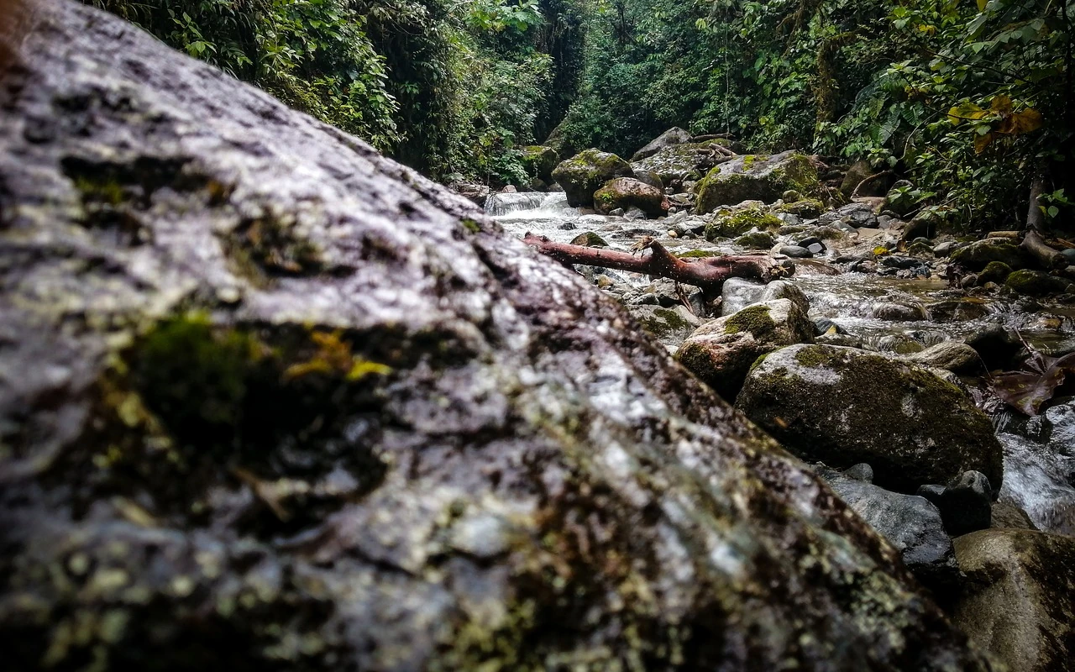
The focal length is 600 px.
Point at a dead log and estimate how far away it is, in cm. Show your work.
Location: (664, 264)
Edge pixels: (522, 240), (789, 275)
Size in pixels = sqrt((789 - 522)^2 + (275 - 240)^2) = 269 px
Real size: about 204.1 cm
Depth = focal length * real size / size in pixels = 600 * 204.1 / 269 = 455.2 cm
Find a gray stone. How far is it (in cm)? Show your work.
Location: (871, 417)
Edge pixels: (746, 380), (1000, 453)
Size in pixels = sqrt((1000 - 746)^2 + (453 - 380)^2) = 264 px
Real size: about 107.8 cm
Depth = focal length * real size / size in pixels = 600 * 107.8 / 264 = 245.0 cm
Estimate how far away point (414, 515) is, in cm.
106.1
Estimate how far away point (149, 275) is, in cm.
107.9
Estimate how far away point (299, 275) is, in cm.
116.6
